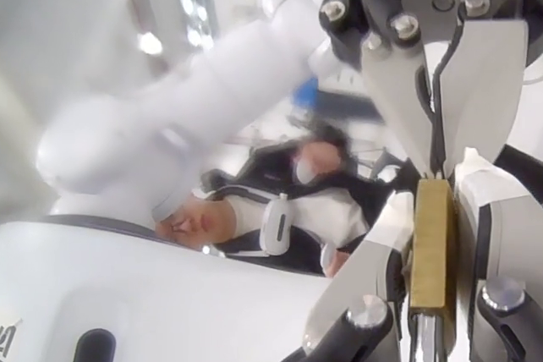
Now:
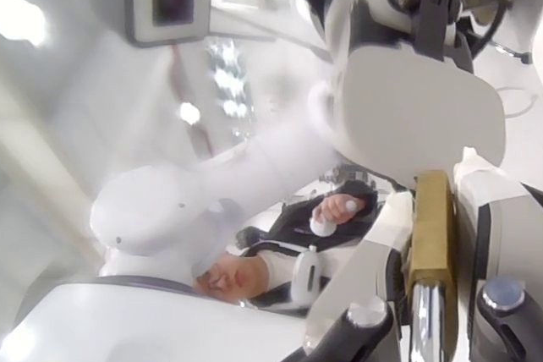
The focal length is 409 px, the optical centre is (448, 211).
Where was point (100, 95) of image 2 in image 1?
[52, 18]
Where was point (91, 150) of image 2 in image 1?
[43, 78]
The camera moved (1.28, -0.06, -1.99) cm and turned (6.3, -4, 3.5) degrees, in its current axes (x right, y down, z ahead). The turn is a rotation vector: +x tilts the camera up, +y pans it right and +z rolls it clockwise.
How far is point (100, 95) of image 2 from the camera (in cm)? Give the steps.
Same point in image 1: (52, 18)
Lens distortion: too large to triangulate
Depth ≈ 388.8 cm
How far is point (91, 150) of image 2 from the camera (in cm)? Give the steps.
Same point in image 1: (43, 78)
Lens distortion: too large to triangulate
Depth ≈ 363.5 cm
